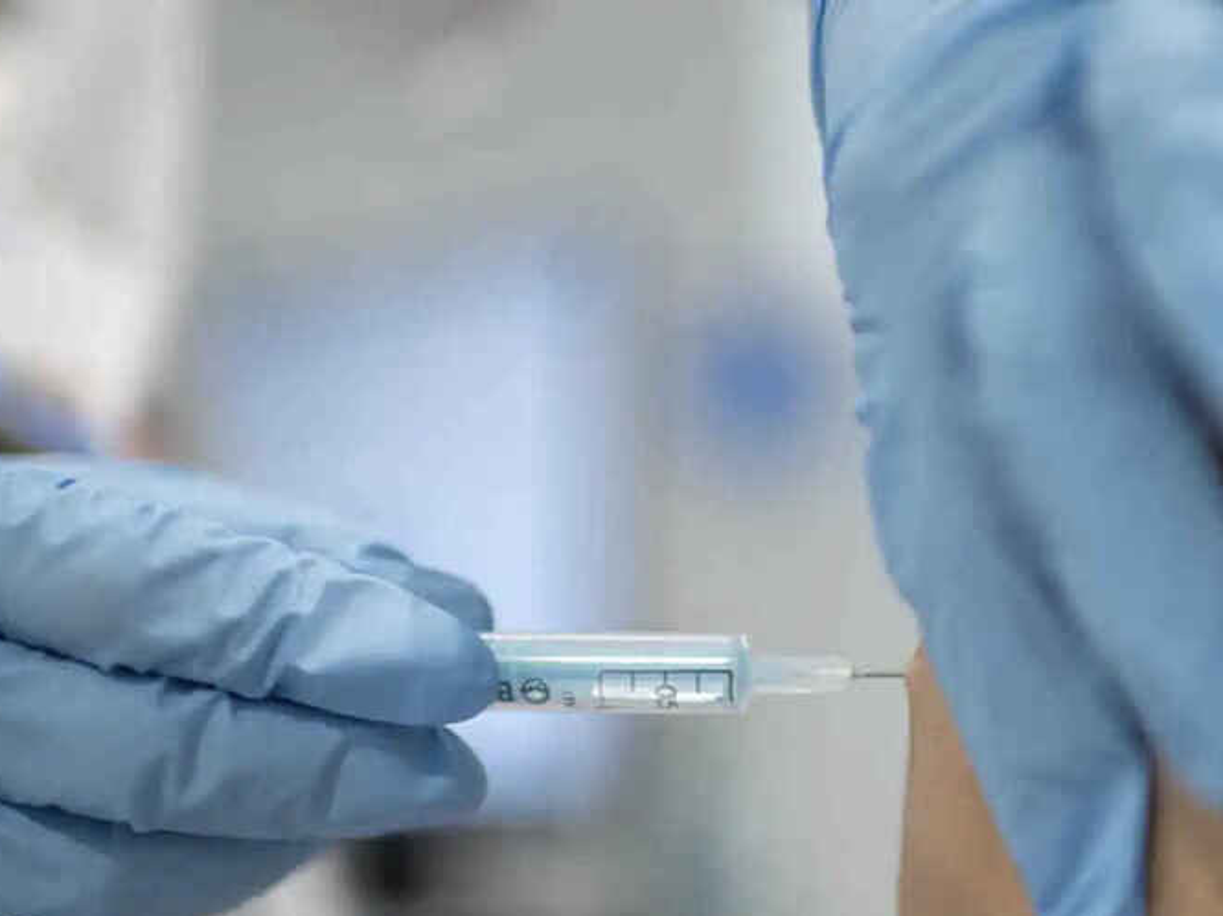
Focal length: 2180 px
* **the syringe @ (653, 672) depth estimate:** 12.1in.
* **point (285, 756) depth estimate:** 11.6in.
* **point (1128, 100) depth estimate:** 8.9in.
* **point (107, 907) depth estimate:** 11.9in.
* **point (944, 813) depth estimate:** 11.4in.
